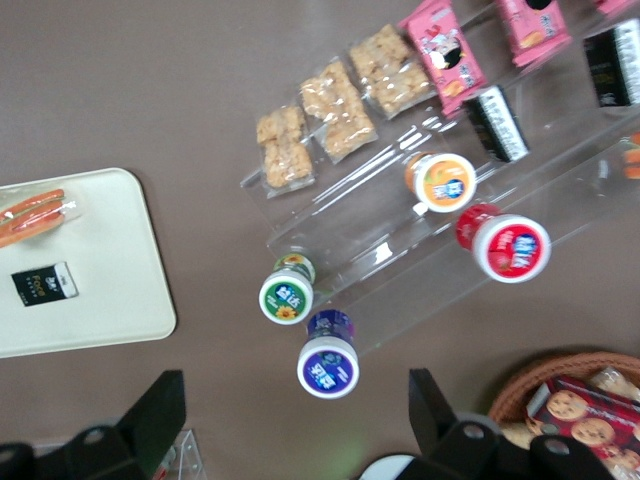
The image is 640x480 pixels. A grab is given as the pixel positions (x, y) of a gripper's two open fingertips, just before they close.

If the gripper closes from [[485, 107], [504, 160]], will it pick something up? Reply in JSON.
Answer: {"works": false, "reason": "finger_hits_object"}

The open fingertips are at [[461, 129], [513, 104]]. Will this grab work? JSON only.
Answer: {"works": true}

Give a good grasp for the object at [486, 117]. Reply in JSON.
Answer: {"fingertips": [[467, 140], [516, 111]]}

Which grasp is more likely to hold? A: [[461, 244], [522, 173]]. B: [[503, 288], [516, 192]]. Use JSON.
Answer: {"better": "B", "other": "slips"}

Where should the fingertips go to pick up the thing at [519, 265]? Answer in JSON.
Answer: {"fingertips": [[473, 276], [528, 204]]}

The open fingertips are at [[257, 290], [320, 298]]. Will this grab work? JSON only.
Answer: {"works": true}

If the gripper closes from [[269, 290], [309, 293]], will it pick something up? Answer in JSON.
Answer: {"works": false, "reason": "too_narrow"}

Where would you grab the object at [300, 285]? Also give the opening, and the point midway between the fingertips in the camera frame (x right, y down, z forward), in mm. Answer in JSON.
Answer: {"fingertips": [[257, 276], [321, 302]], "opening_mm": 76, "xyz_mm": [-38, 54, 423]}

